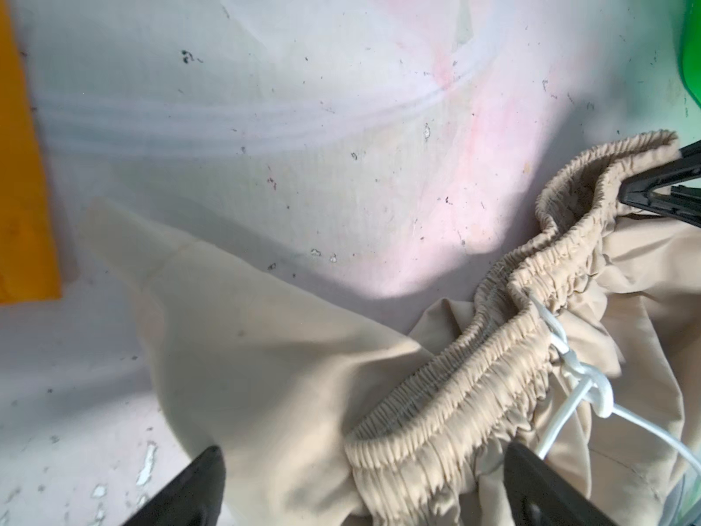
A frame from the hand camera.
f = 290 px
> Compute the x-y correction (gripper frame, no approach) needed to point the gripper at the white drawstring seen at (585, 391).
right: 12.0 cm; down: 3.0 cm
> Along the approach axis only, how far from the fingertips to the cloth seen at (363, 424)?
2.5 cm
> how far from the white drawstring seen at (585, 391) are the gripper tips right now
13.5 cm
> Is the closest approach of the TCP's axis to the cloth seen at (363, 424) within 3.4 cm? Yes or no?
yes
